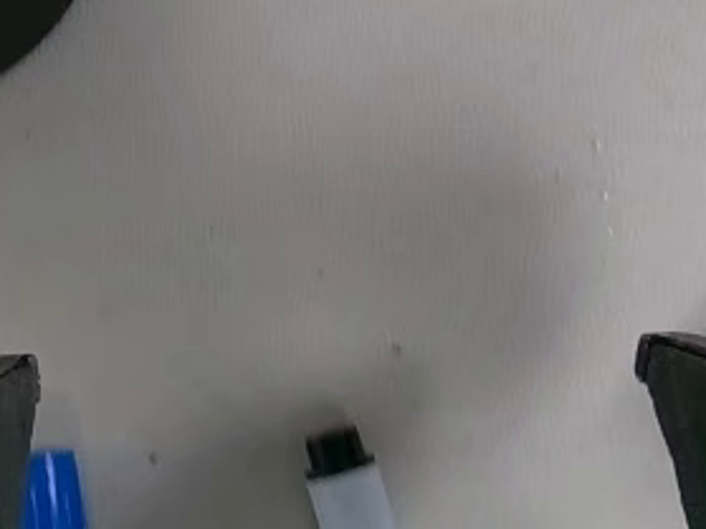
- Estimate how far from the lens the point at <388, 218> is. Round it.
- 14cm
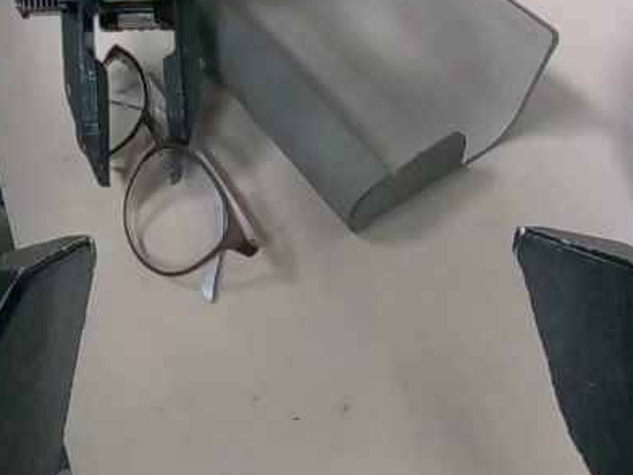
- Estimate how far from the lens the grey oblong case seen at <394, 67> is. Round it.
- 29cm
